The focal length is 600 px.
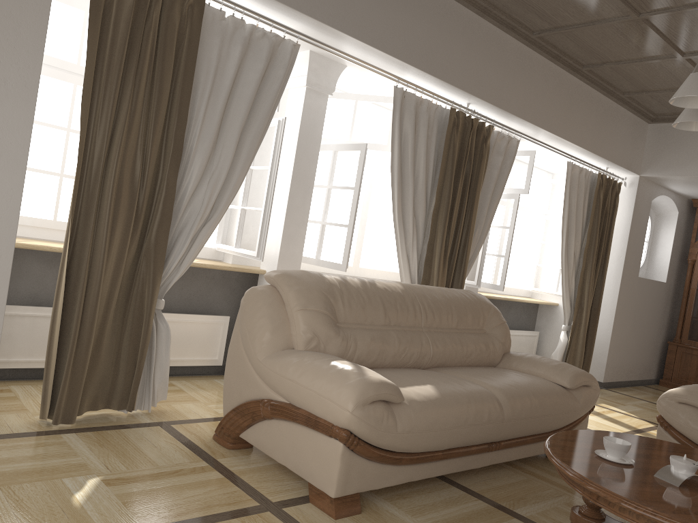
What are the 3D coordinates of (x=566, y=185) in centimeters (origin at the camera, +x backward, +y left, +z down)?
(-580, -209, -73)

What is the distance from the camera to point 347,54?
3742mm

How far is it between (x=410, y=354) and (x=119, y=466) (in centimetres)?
154

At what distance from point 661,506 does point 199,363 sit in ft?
9.71

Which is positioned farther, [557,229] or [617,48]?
[557,229]

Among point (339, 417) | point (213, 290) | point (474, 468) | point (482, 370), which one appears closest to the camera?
point (339, 417)

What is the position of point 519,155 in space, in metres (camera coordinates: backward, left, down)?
(-5.75, -1.62, -1.01)

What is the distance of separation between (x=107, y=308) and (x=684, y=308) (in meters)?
6.76

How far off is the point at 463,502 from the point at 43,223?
2.78 meters

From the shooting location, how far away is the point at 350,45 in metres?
3.77

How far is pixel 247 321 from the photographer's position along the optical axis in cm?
296

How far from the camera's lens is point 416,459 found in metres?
2.63

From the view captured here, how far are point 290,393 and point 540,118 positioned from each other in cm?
353

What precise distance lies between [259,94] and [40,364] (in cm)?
199

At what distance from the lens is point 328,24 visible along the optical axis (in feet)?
11.5

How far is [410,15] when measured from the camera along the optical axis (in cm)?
391

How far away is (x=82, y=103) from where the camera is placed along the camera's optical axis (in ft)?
9.04

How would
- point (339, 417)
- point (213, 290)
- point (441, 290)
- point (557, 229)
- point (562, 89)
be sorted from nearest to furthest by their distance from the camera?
point (339, 417) < point (441, 290) < point (213, 290) < point (562, 89) < point (557, 229)

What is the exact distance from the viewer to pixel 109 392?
10.3 ft

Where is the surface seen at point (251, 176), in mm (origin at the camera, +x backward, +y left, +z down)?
(-4041, 654, -572)

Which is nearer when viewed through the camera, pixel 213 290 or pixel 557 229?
pixel 213 290

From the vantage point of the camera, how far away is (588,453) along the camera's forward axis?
246 cm

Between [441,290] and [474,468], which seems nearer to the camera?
[474,468]
